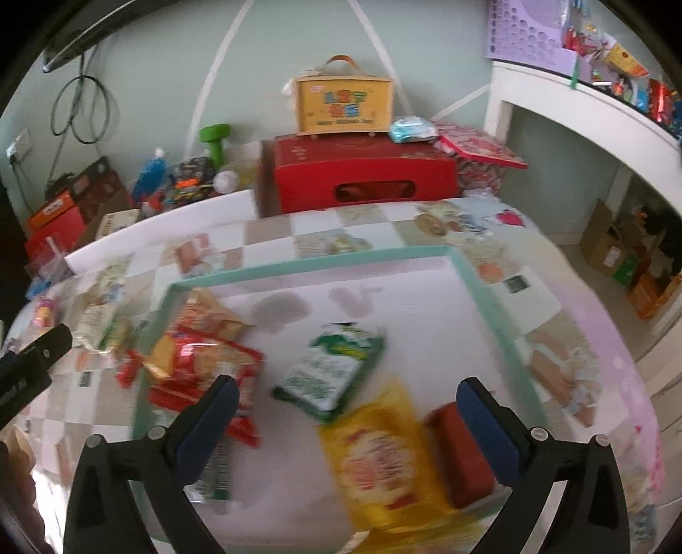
**Question:** which one is more distant the dark red bar at 458,452 or the red carton at 358,177
Reply in plain English.
**Answer:** For the dark red bar at 458,452 versus the red carton at 358,177, the deeper object is the red carton.

**Question:** If you measured from the camera, would the yellow packet at 384,460 or the yellow handled box at 343,102 be closer? Reply in plain English.
**Answer:** Of the yellow packet at 384,460 and the yellow handled box at 343,102, the shallower in depth is the yellow packet.

**Question:** depth check: point 458,305 vs point 449,385, which is farther
Reply in plain English.
**Answer:** Of point 458,305 and point 449,385, the one with the larger depth is point 458,305.

**Question:** Tell me the distance from the camera to point 472,255. A rough figure will do. Reply in plain English.
**Answer:** The z-distance from the camera to point 472,255 is 277 millimeters.

**Question:** please estimate depth for point 245,228
A rough figure will do. Reply in plain English.
**Answer:** From the lens, point 245,228 is about 319 millimeters away.

**Question:** depth from camera for point 286,453
A rough figure will do. Reply in plain English.
**Answer:** The estimated depth of point 286,453 from the camera is 155 millimeters.

**Question:** What is the depth value of point 281,486? A rough figure will do. Reply in plain English.
**Answer:** Relative to the camera, point 281,486 sits at a depth of 139 millimeters.

**Question:** Estimate the distance from the camera to point 495,494. A rough figure will do. Reply in plain English.
**Answer:** The estimated depth of point 495,494 from the camera is 127 millimeters.

